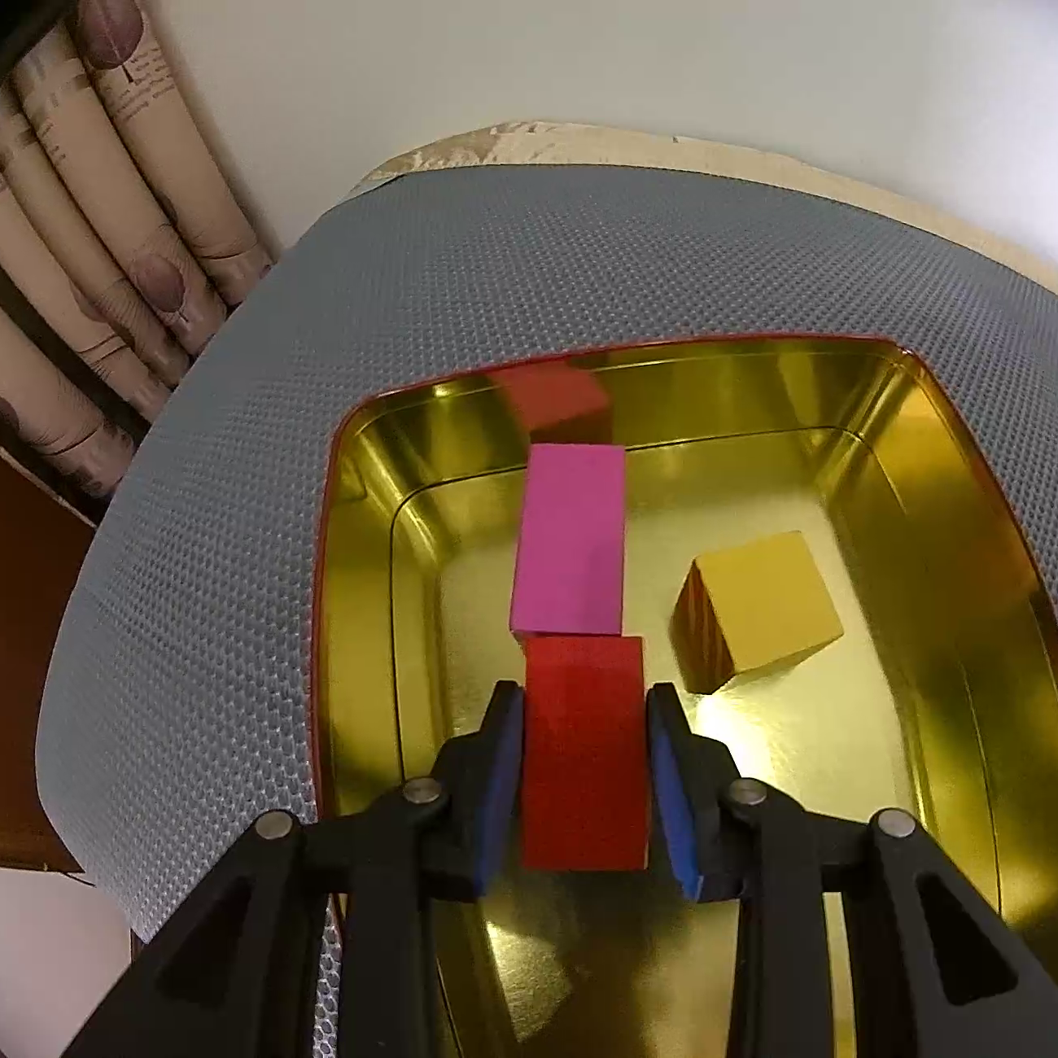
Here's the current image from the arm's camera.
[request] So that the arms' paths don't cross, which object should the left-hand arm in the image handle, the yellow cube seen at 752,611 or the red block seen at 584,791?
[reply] the red block
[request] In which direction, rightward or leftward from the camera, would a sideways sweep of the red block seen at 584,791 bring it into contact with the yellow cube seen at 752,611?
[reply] rightward
